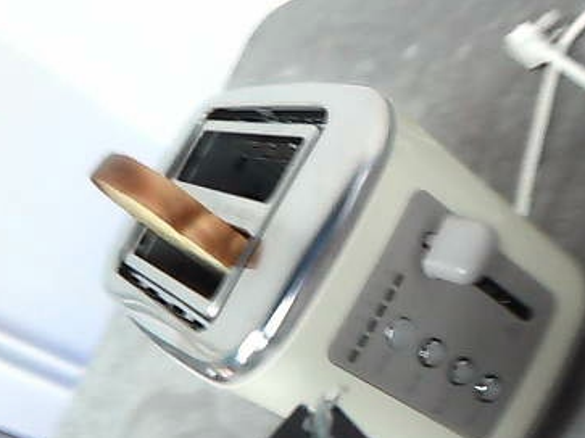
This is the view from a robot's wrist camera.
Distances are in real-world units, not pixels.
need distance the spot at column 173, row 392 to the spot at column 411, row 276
47.6 centimetres
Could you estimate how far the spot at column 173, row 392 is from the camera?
72.7 centimetres
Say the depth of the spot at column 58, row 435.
90.6 centimetres
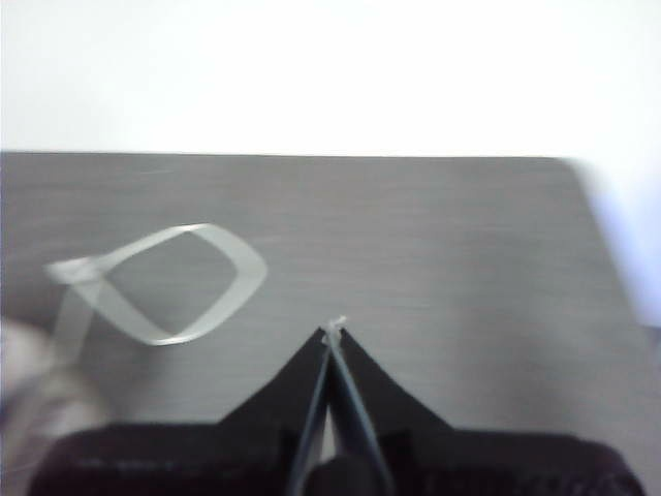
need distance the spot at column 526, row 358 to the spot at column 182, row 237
51.2 centimetres
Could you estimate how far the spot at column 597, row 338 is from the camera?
61.7 centimetres
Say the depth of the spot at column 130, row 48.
66.7 centimetres
